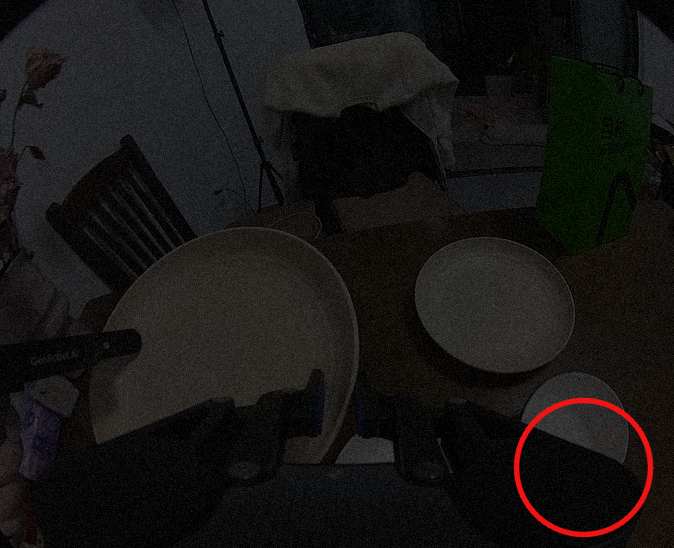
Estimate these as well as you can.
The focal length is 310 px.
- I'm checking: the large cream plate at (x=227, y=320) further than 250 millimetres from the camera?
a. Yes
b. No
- b. No
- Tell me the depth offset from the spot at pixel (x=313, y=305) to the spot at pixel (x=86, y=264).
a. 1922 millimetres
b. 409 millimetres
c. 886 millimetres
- b. 409 millimetres
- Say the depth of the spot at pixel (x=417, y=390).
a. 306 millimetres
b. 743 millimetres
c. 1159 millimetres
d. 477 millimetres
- a. 306 millimetres
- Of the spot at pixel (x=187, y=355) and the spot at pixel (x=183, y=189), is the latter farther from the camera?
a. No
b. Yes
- b. Yes
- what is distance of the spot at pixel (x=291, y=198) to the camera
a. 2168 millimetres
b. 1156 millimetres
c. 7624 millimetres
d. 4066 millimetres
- b. 1156 millimetres
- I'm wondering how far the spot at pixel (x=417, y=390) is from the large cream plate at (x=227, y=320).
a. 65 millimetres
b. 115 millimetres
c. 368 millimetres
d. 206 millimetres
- d. 206 millimetres
